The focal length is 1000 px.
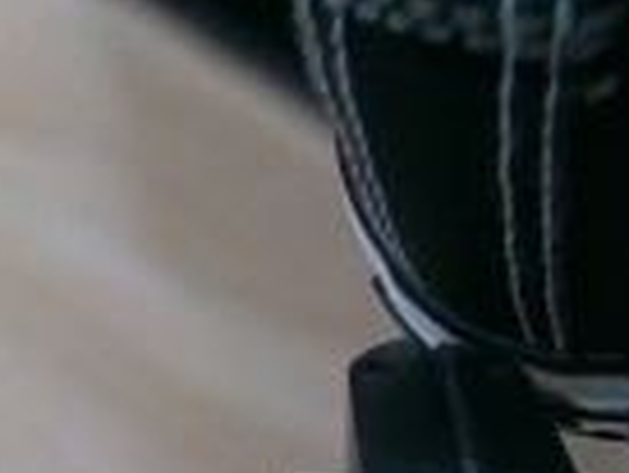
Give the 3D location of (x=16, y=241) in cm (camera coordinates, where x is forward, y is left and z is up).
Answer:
(27.0, 7.9, -0.2)

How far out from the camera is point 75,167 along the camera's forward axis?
279 mm

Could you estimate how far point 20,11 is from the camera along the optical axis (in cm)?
30.8

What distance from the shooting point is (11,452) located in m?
0.242

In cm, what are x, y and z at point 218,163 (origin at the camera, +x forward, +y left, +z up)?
(27.4, 2.6, 1.9)

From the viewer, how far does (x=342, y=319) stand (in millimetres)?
248

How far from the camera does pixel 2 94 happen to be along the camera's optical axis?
294 mm

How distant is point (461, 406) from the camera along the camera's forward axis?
3.78 inches

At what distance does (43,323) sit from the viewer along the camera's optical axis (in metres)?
0.258

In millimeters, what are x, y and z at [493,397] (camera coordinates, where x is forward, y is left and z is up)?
(99, -18, -16)

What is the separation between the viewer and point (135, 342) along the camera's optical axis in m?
0.252

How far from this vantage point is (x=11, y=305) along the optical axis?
261 mm
